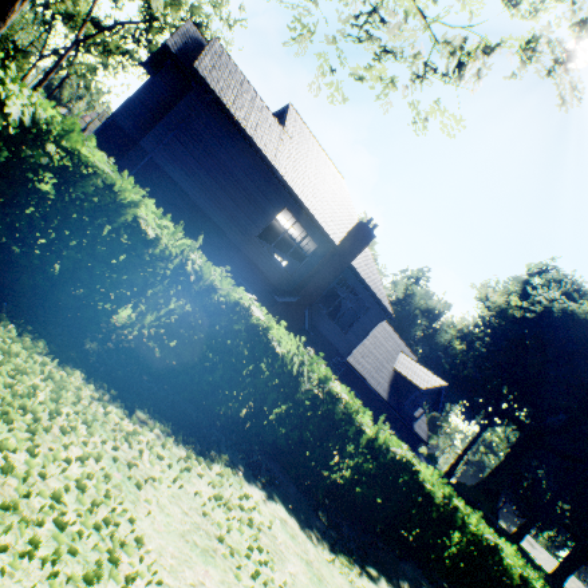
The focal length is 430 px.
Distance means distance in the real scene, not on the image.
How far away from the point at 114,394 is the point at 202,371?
2565mm

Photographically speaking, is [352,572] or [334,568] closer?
[334,568]

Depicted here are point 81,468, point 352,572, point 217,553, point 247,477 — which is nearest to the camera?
point 81,468

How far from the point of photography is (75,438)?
4.59 m

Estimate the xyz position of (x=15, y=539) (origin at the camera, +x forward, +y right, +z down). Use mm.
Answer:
(3045, -2020, 1762)

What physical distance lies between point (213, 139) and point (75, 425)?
14.2m

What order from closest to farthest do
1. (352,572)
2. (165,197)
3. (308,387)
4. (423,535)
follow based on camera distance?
(352,572) → (308,387) → (423,535) → (165,197)

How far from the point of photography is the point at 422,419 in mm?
30396

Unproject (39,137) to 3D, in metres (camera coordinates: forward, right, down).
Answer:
(6.46, -4.12, -2.53)

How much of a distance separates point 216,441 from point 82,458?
4.00m

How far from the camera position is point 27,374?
475 cm

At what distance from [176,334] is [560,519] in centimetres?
6542

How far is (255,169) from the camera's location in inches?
703

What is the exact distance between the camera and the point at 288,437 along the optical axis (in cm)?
1034

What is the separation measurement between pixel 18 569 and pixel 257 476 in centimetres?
565

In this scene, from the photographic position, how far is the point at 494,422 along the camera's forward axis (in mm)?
59208

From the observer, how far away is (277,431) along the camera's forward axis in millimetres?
10410

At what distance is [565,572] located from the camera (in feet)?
189

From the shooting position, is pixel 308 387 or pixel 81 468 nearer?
pixel 81 468

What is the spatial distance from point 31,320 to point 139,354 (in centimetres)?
292

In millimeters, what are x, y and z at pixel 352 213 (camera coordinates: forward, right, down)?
(24874, 3298, -4708)

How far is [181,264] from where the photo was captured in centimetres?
773

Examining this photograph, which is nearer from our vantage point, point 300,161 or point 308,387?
point 308,387
